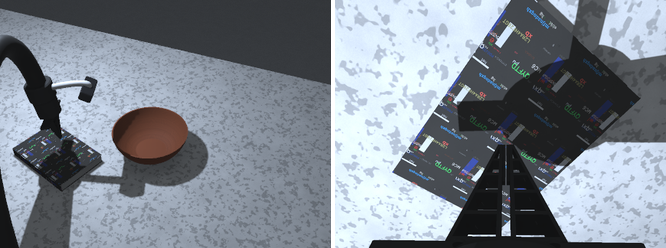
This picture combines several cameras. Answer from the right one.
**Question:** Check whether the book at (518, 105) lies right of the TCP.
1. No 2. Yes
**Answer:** 2.

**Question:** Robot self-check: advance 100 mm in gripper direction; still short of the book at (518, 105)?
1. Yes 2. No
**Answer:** 2.

